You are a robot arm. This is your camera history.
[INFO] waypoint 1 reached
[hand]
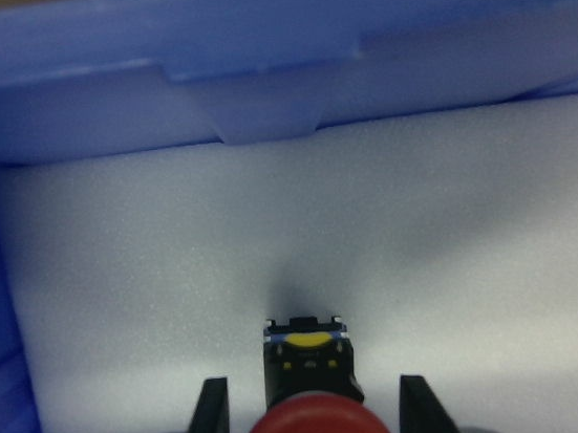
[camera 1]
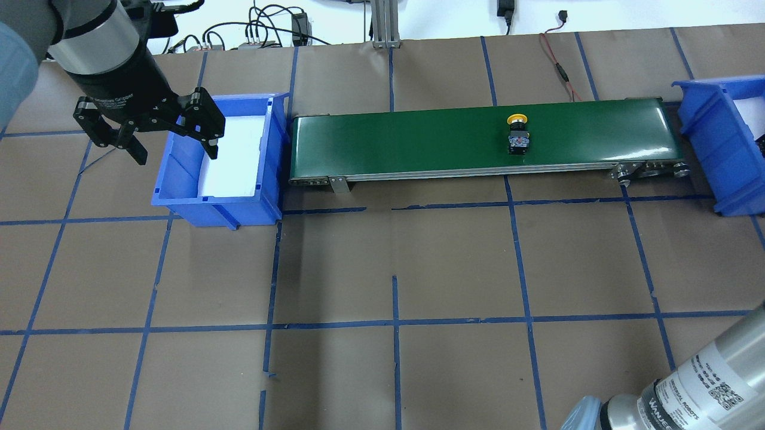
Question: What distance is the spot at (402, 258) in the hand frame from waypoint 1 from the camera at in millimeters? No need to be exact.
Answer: 191 mm

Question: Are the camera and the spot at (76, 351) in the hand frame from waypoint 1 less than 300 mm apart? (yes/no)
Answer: yes

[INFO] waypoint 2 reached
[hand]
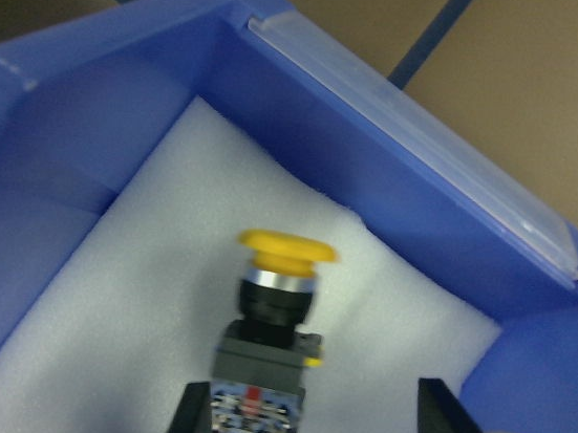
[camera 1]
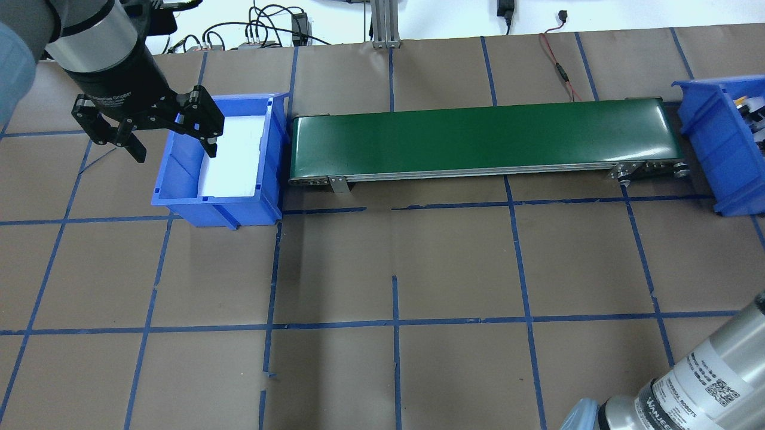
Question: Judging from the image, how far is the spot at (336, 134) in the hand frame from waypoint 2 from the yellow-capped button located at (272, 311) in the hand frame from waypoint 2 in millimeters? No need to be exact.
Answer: 71 mm

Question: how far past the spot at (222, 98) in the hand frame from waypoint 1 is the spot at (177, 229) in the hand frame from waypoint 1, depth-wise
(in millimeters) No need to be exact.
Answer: 98 mm

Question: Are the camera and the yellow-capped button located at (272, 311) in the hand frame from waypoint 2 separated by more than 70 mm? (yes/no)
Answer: yes

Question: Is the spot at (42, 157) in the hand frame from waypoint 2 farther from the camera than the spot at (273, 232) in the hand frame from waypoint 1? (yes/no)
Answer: no

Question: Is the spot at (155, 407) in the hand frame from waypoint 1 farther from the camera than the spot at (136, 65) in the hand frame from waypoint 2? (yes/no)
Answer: yes

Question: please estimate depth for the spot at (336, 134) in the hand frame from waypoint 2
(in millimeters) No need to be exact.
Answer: 188 mm

